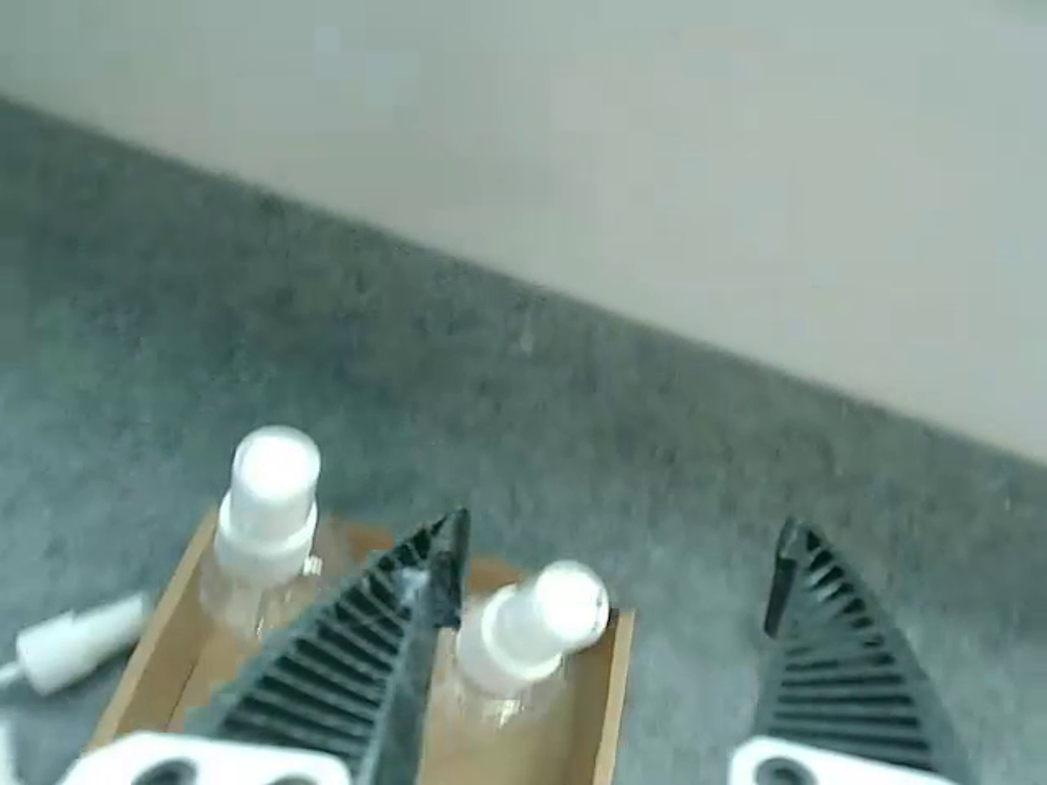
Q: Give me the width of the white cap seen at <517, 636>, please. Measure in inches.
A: 0.9 inches
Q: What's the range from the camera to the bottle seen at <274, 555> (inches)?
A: 7.0 inches
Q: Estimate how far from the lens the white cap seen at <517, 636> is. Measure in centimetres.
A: 16.7 centimetres
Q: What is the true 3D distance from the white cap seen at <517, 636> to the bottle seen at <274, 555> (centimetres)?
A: 6.2 centimetres
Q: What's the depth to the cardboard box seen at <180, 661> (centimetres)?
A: 25.5 centimetres
